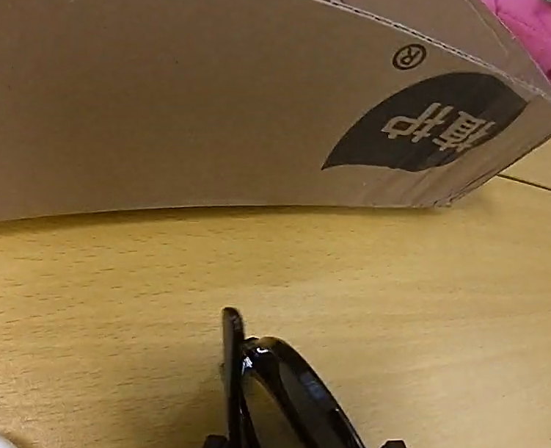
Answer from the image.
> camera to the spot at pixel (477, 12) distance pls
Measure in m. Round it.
0.20 m
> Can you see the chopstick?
no
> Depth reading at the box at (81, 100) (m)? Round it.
0.09 m
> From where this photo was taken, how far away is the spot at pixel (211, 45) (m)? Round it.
0.09 m
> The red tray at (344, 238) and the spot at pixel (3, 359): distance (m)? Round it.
not in frame
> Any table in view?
yes
